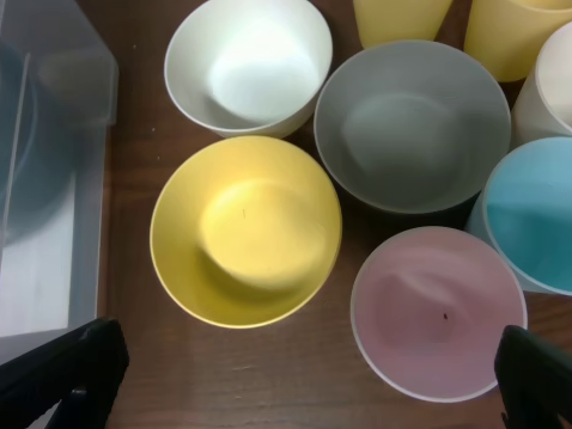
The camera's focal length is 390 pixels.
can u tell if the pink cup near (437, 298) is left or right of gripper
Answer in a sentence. Measured against the claw, the pink cup near (437, 298) lies right.
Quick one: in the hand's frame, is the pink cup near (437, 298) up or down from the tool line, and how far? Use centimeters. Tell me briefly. You'd move 8.2 centimeters down.
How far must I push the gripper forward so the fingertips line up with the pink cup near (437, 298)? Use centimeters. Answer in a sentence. Ignoring sideways offset, the pink cup near (437, 298) is ahead of the fingertips along the gripper's axis by 13.2 centimeters.
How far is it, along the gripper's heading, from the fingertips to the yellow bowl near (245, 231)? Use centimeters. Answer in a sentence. In the gripper's forward direction, the gap from the tips to the yellow bowl near (245, 231) measures 17.5 centimeters.
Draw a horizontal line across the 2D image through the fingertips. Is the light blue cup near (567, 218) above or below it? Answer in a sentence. The light blue cup near (567, 218) appears above the fingertips in the 2D image.
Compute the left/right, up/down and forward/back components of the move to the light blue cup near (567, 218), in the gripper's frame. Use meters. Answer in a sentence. Move the gripper 0.157 meters to the right, 0.028 meters down and 0.138 meters forward.
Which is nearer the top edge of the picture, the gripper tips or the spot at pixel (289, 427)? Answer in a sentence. The gripper tips are closer to the top edge than the spot at pixel (289, 427).
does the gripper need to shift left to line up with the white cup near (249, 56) yes
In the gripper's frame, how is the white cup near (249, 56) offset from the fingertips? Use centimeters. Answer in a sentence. Move the gripper 4.7 centimeters to the left, 5.5 centimeters up and 26.9 centimeters forward.
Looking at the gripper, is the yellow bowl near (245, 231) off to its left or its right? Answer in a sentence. For alignment with the yellow bowl near (245, 231), the direction of travel is left.
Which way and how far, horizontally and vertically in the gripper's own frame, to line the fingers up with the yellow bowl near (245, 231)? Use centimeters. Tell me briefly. It's 4.4 centimeters to the left and 5.7 centimeters down.
